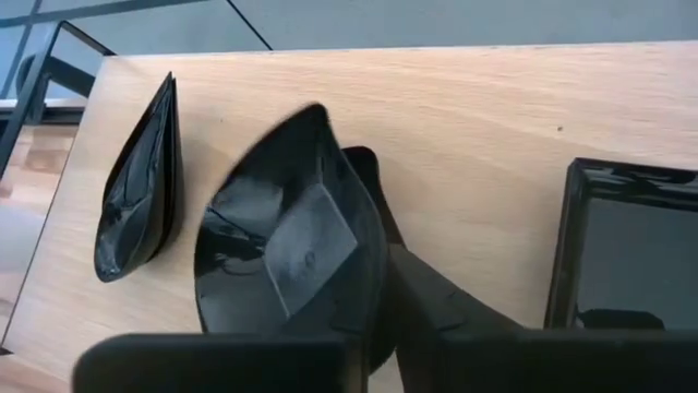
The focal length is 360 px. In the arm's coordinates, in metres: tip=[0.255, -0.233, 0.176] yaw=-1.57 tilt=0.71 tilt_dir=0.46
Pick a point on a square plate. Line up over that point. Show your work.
Square plate: at (627, 252)
Spot straight below the gripper: (406, 268)
Error right in the picture ≈ 0.071 m
Error up in the picture ≈ 0.002 m
Picture right, in the arm's axes = (cos(yaw), sin(yaw)) = (cos(-1.57), sin(-1.57)) = (0.001, -1.000)
Picture up, in the arm's axes = (-sin(yaw), cos(yaw)) = (1.000, 0.001)
Move = error right × picture right + error up × picture up = 0.071 × (0.001, -1.000) + 0.002 × (1.000, 0.001) = (0.002, -0.071) m
Target = tip + move = (0.255, -0.233) + (0.002, -0.071) = (0.257, -0.304) m
Length of the move = √(0.002² + (-0.071)²) = 0.071 m
Lined up to begin with (within 0.02 m)? 0.071 ≥ 0.02, so no
